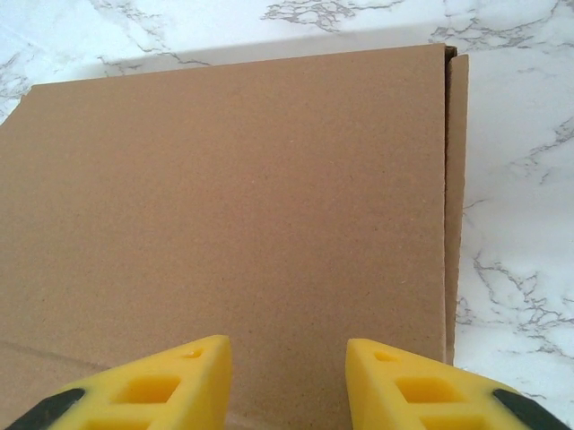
Q1. Give me the depth of the spot at (251, 221). Answer in mm. Format: JSON
A1. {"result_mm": 155}

Q2. Compare the depth of the spot at (447, 105) and the lid near (287, 354). Which is farther? Format: JSON
A2. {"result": "spot at (447, 105)"}

Q3. Estimate the camera's range to the spot at (517, 58). Answer in mm. Format: JSON
A3. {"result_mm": 195}

Q4. Let me know the depth of the spot at (129, 160). Answer in mm. Format: JSON
A4. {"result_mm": 191}

Q5. Please report the distance between the lens and the spot at (447, 117). Answer in mm. Format: JSON
A5. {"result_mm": 150}

Q6. Work out whether the spot at (419, 329) or the spot at (163, 171) is the more distant one. Format: JSON
A6. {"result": "spot at (163, 171)"}

